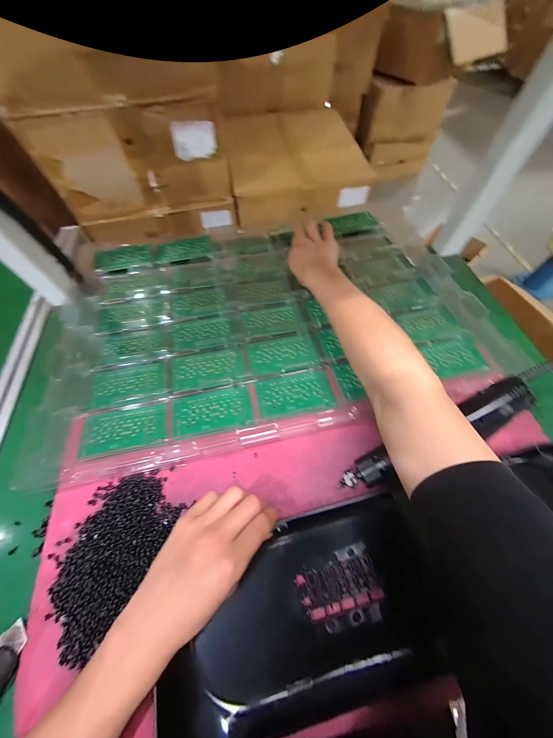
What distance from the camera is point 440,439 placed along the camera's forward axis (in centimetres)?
19.0

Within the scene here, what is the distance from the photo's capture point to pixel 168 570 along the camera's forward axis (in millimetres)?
198

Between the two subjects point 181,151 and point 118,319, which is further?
point 181,151

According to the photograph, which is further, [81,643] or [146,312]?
[146,312]

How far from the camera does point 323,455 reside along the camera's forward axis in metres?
0.309

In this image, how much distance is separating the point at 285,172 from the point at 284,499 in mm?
1066

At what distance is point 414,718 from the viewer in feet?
0.654

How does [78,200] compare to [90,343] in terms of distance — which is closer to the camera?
[90,343]

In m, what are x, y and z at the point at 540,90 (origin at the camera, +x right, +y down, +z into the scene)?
(0.329, -0.347, 0.312)

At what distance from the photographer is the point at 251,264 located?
0.477 meters

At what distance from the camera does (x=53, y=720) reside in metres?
0.175

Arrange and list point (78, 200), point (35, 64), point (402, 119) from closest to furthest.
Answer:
point (35, 64) < point (78, 200) < point (402, 119)

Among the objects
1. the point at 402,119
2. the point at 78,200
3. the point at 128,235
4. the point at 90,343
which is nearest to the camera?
the point at 90,343

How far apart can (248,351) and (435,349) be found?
0.285 meters

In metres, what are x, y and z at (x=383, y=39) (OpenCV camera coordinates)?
(0.581, -1.793, 1.345)

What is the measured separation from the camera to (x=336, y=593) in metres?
0.249

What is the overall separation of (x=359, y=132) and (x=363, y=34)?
0.431m

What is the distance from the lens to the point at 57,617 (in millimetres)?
239

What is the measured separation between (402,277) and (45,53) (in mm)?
898

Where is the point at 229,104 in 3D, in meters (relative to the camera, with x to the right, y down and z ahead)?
(-0.199, -1.087, 1.005)

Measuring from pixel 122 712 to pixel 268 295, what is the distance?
18.61 inches

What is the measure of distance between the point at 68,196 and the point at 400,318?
3.177 ft

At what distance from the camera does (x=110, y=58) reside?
57.0cm
